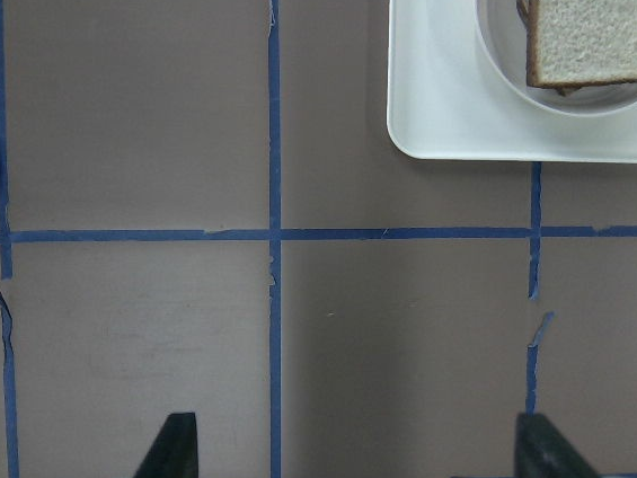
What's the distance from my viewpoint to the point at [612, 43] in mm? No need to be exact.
449 millimeters
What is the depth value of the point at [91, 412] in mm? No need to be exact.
475 millimeters
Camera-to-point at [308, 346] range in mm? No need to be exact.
481 millimeters
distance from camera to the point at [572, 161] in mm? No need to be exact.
478 millimeters
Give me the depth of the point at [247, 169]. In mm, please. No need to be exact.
471 millimeters
